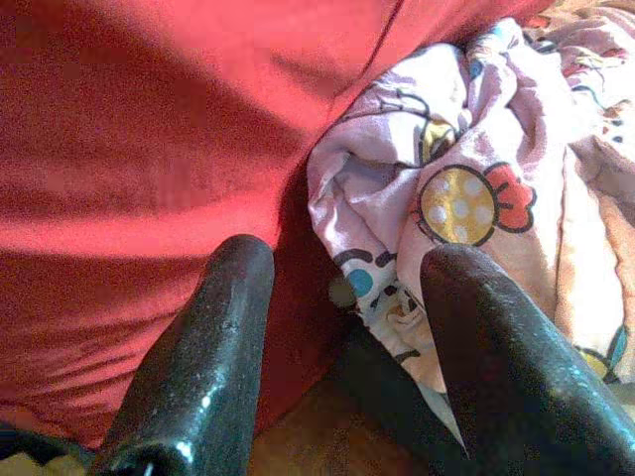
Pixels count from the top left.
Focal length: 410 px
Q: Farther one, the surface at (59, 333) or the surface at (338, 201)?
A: The surface at (338, 201).
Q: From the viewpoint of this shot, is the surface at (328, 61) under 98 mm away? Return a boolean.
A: False
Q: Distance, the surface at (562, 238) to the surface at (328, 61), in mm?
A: Approx. 229 mm.
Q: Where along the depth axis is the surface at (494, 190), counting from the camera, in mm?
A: Approx. 317 mm.
